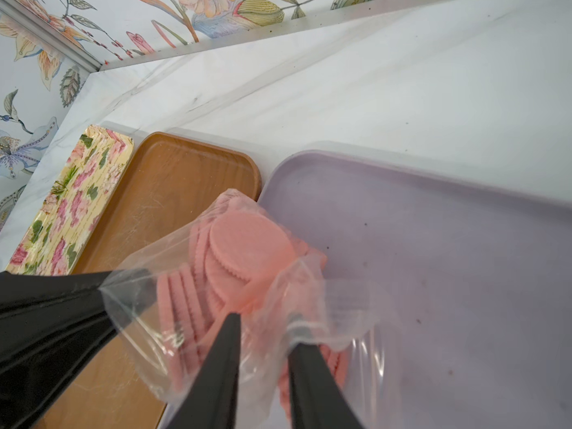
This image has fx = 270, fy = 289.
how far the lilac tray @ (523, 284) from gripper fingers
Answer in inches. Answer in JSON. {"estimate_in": 4.6}
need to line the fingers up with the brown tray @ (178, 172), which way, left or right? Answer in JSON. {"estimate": "left"}
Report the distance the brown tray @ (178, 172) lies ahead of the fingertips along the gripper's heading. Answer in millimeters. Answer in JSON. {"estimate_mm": 209}
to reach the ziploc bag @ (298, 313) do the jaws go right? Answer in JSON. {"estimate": true}
